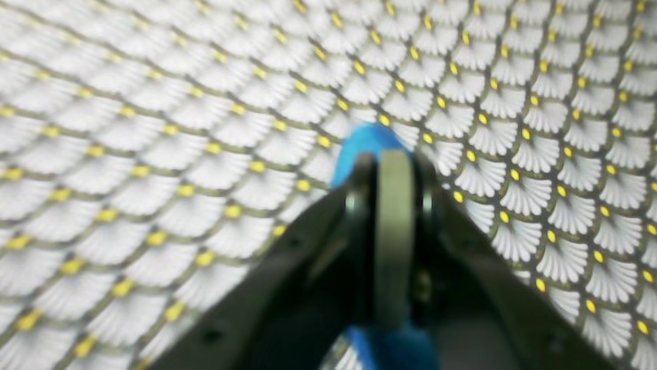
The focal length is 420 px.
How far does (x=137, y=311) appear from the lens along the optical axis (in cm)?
20.1

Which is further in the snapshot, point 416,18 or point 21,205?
point 416,18

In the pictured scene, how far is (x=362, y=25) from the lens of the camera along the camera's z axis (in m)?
0.276

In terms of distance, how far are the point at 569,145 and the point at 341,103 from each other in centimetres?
13.6

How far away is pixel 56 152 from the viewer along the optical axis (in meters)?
0.240

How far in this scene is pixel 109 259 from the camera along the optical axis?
21.2cm

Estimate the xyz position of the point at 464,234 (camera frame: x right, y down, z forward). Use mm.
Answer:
(29, 10, 86)

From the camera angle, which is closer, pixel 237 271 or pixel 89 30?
pixel 237 271

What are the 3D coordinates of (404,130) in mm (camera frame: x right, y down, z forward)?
(44, -31, 239)

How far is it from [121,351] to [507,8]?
0.990 ft

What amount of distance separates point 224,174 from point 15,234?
100 millimetres

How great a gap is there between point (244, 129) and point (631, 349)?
22.9cm

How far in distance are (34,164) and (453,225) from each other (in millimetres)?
232

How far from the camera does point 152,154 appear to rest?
0.238 meters

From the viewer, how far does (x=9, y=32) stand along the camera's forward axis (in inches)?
11.09

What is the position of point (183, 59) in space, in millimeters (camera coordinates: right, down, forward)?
(-85, -74, 267)

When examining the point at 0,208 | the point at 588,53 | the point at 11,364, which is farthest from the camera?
the point at 588,53

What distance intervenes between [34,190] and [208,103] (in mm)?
96

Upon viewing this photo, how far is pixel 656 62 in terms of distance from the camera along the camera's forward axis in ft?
0.840

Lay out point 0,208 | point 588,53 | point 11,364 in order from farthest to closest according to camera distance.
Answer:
point 588,53 > point 0,208 > point 11,364

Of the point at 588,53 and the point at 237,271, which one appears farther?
the point at 588,53

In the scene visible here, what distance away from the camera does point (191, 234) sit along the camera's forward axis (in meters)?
0.217

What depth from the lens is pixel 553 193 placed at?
0.716ft
